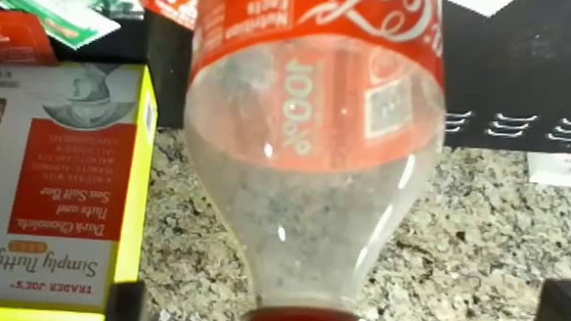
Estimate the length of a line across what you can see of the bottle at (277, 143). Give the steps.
True span ≈ 6.6 cm
Endpoints: (187, 143), (441, 143)
Span in pixels = 441 - 187 = 254 px
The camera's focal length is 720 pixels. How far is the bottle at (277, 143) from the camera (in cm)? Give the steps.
Depth = focal length * true span / span in pixels = 720 * 6.6 / 254 = 18.7 cm
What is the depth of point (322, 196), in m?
0.172
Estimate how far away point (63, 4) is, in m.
0.383
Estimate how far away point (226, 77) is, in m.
0.181
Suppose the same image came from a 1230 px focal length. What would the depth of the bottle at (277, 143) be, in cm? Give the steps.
Depth = focal length * true span / span in pixels = 1230 * 6.6 / 254 = 32.0 cm
